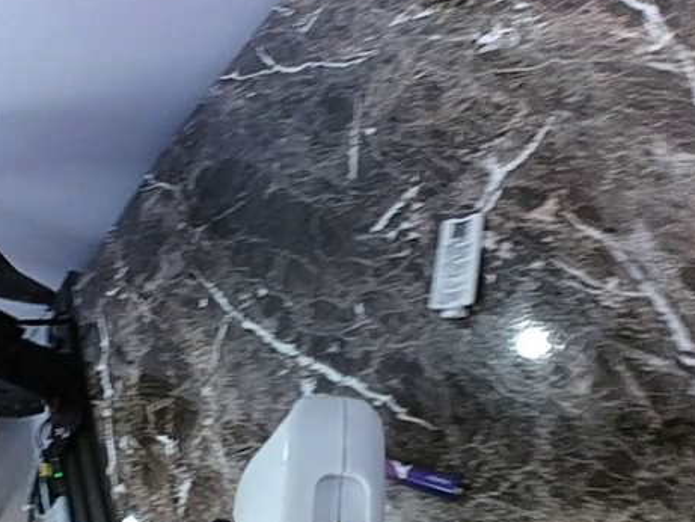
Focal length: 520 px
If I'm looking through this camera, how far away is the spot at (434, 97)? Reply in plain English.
From the viewpoint of this photo, the spot at (434, 97) is 341 mm away.
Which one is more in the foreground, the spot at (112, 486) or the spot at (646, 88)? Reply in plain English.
Of the spot at (112, 486) and the spot at (646, 88), the shallower in depth is the spot at (646, 88).
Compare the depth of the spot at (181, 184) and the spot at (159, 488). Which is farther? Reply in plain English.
Of the spot at (181, 184) and the spot at (159, 488), the camera is farther from the spot at (181, 184).
